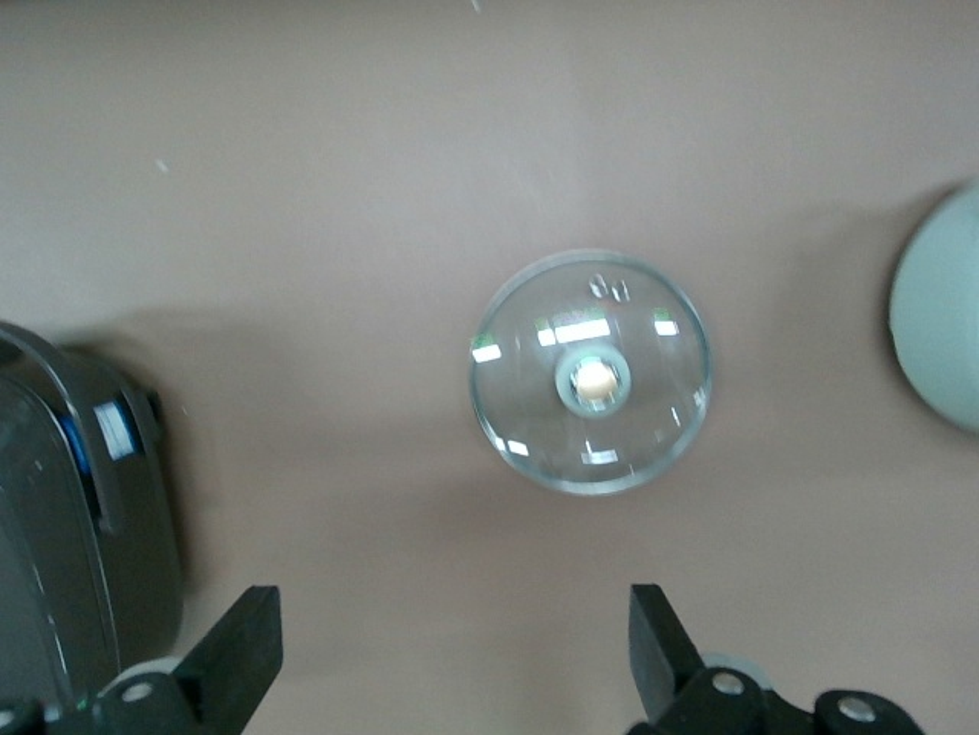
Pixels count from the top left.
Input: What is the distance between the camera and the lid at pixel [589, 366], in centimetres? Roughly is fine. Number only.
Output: 56
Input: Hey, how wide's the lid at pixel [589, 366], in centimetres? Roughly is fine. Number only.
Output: 24
